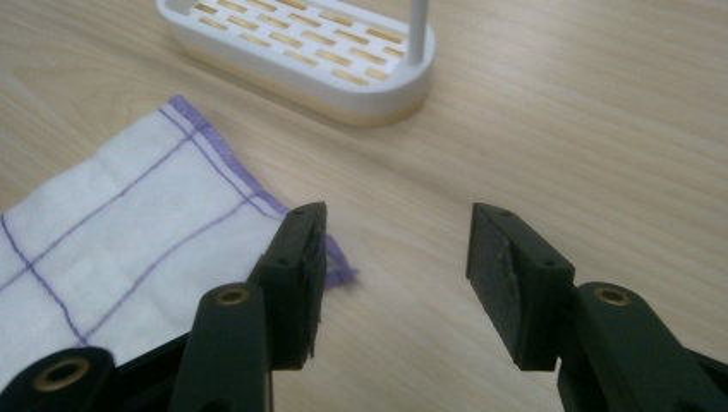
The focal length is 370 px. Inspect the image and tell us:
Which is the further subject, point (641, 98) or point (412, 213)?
point (641, 98)

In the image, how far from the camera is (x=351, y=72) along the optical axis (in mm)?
195

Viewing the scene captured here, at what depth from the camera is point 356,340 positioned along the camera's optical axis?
0.15m

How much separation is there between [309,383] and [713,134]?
0.723 feet

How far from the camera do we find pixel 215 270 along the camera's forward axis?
0.17 metres

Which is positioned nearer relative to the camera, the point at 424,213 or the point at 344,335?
the point at 344,335

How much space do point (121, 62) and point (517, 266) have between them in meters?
0.26

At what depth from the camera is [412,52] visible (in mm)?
172

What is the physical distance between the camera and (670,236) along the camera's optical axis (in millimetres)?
160

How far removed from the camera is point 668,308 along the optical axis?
148 millimetres

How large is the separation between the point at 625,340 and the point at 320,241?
2.42 inches

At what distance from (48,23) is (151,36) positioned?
77 millimetres

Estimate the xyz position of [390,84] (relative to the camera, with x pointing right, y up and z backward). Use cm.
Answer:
(1.3, 5.6, -17.3)

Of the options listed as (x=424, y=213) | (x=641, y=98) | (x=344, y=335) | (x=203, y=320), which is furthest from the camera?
(x=641, y=98)

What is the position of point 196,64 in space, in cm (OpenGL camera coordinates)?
(-10.0, 8.5, -22.2)

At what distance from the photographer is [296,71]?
0.18 m

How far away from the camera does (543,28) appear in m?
0.22
